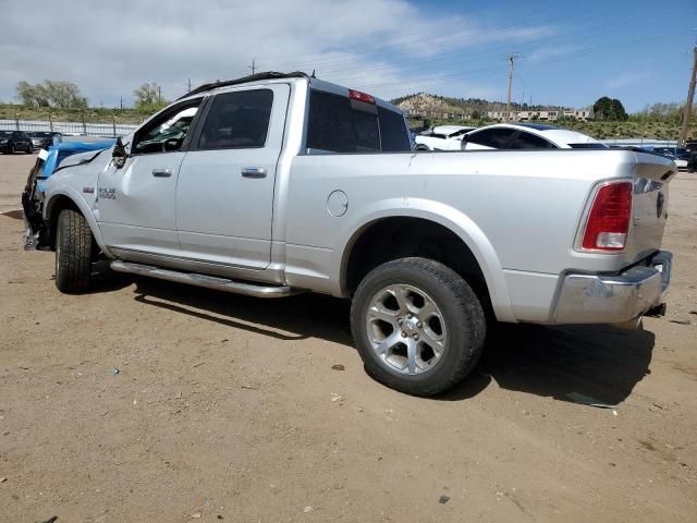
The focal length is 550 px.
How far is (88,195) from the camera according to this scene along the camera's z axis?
16.8 ft

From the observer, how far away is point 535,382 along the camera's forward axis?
364 centimetres

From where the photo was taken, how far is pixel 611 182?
2656 millimetres

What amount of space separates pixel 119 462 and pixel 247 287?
1.62m

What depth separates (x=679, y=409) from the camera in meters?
3.28

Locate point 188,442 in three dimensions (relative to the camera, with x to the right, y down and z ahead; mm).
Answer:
(-813, 924, 2811)

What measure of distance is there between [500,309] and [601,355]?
5.13ft

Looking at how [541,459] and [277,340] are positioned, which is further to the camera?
[277,340]

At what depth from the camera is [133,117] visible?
239 ft

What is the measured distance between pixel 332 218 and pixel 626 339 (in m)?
2.68

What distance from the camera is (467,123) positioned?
6662cm

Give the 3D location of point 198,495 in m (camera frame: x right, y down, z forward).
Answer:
(-0.65, 1.01, 2.40)

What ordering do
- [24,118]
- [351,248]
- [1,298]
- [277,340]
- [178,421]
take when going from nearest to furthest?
[178,421]
[351,248]
[277,340]
[1,298]
[24,118]

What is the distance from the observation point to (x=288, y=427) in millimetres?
2984

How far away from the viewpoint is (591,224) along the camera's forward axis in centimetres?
270

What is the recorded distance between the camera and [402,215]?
3242 mm

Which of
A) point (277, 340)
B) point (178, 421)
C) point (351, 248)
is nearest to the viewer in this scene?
point (178, 421)

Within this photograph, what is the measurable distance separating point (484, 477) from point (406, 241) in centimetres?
164

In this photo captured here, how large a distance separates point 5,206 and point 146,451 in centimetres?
1054

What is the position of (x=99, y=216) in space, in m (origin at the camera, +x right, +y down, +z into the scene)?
(-2.28, -0.41, 5.05)

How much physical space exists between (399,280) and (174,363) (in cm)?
169

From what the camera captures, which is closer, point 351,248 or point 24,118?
point 351,248
